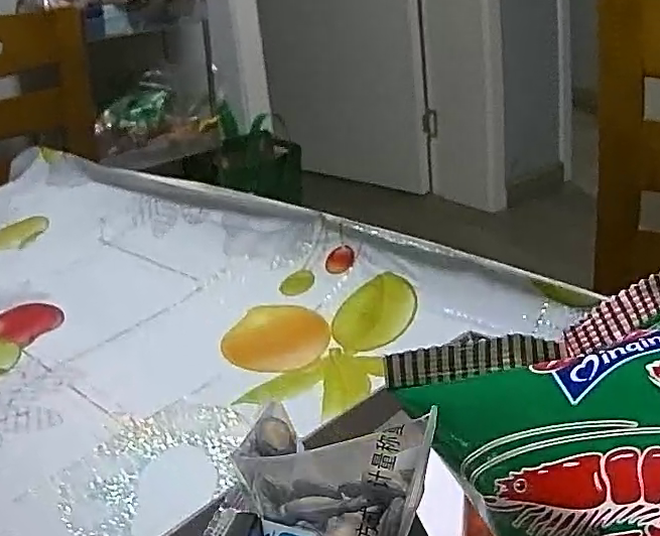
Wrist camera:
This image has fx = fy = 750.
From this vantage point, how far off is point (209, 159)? 1.56 m
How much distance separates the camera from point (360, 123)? 2.74 m
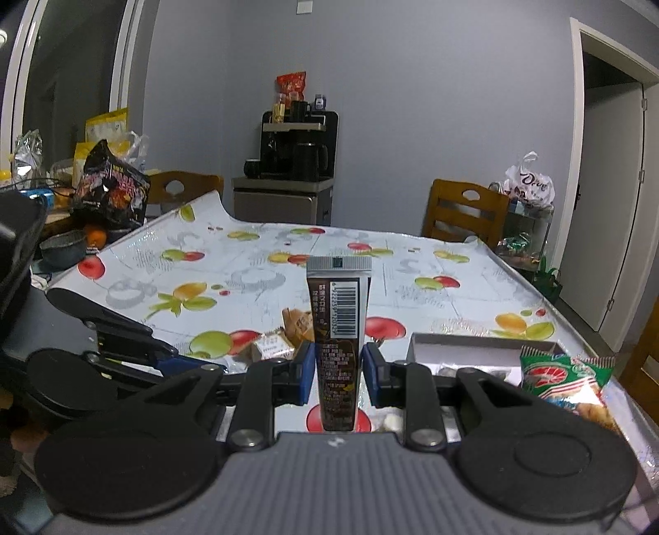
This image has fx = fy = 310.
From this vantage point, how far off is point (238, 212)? 1.33 m
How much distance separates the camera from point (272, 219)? 1.32 m
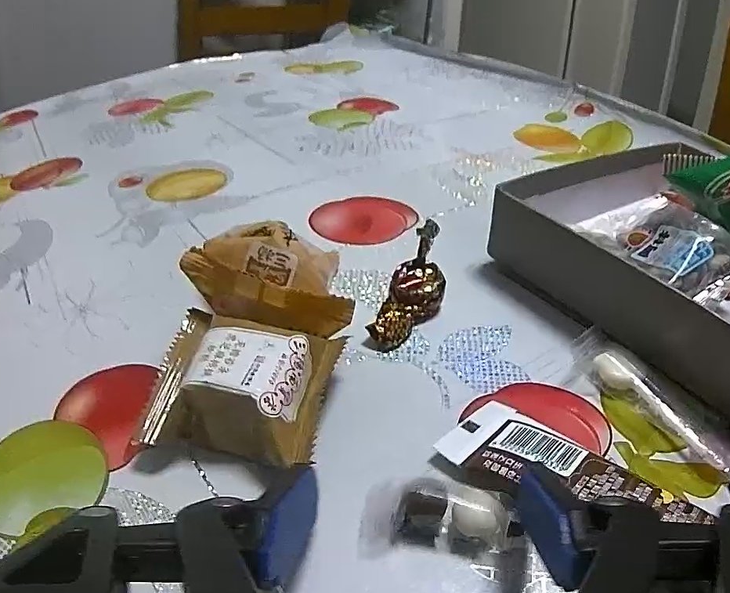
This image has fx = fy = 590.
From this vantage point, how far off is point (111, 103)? 0.55 m
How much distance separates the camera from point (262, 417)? 0.17 m
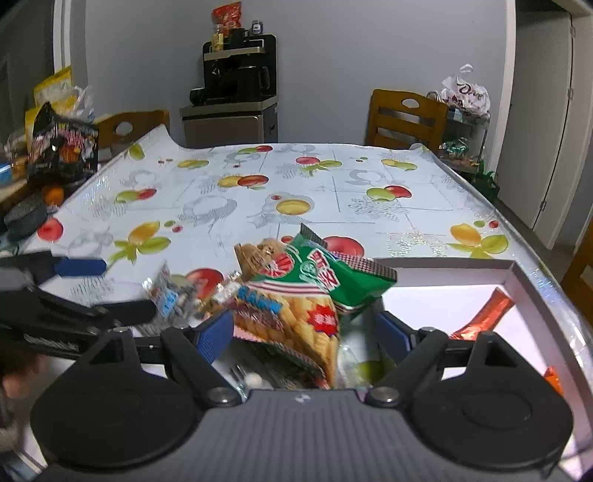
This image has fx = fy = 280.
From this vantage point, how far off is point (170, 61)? 1.28 m
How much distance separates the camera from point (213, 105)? 1.12 m
